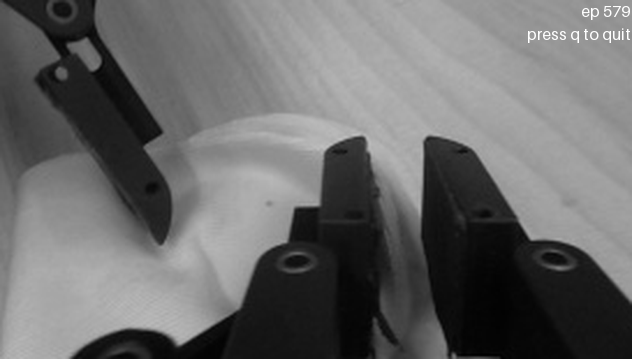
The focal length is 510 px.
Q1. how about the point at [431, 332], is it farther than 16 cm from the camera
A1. no

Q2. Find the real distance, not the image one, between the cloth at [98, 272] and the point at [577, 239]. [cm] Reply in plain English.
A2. They're about 11.1 cm apart.

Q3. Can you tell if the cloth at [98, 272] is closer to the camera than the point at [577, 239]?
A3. yes

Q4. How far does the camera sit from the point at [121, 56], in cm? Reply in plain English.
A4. Close to 14.8 cm.

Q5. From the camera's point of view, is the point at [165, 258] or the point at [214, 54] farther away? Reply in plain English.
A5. I think the point at [214, 54].

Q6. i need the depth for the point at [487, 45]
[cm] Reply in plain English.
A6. 15.3 cm.

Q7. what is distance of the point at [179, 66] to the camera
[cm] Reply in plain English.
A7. 14.7 cm, roughly.

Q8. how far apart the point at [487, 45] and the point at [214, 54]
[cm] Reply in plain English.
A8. Roughly 8.4 cm in a straight line.

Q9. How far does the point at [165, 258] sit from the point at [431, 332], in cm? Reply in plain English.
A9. 5.2 cm or so.

